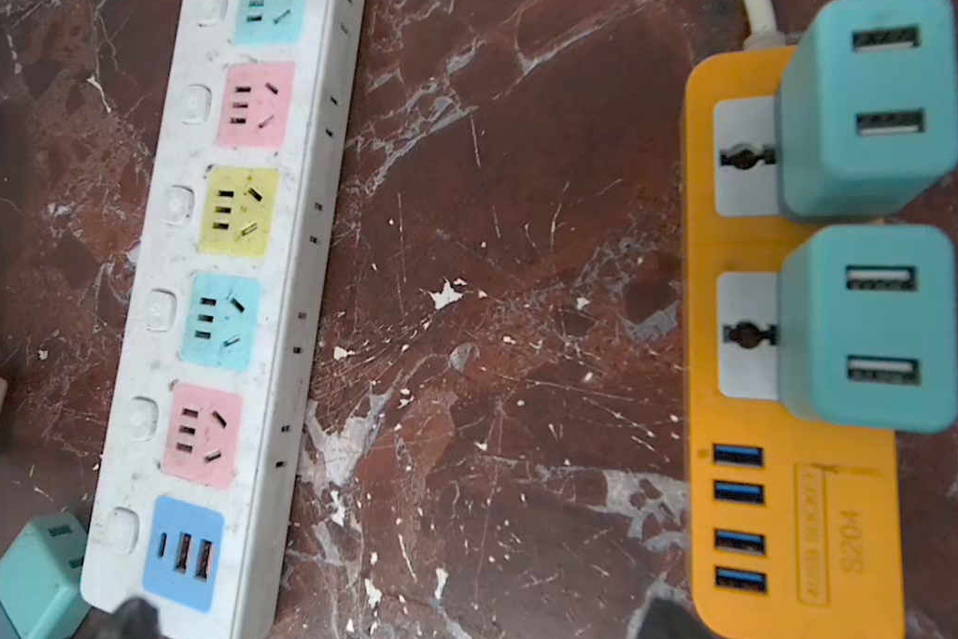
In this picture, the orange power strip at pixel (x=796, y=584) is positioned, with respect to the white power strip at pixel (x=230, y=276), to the right.
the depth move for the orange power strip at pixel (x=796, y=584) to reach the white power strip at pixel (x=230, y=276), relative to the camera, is farther
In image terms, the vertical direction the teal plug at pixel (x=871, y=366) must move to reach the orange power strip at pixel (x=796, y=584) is down.
